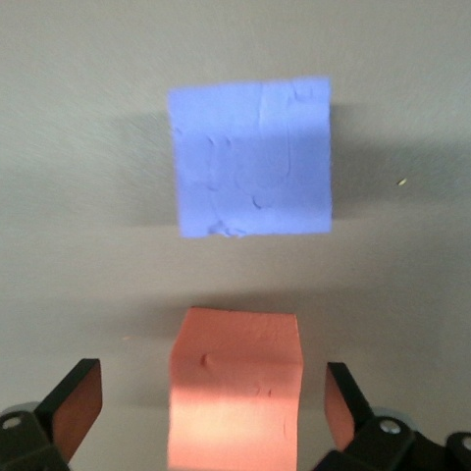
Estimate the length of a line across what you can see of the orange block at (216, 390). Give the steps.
True size ~ 5.9 cm
Edge pixels: (170, 389), (301, 392)
Size in the image = sqrt((301 - 170)**2 + (392 - 389)**2) = 131 px
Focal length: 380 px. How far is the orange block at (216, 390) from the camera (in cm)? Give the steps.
Depth = focal length * true size / size in the image = 380 * 5.9 / 131 = 17.1 cm
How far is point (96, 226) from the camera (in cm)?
21.8
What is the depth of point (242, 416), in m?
0.174
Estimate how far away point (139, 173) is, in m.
0.210
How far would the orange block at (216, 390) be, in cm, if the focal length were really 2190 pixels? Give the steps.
Depth = focal length * true size / size in the image = 2190 * 5.9 / 131 = 98.6 cm
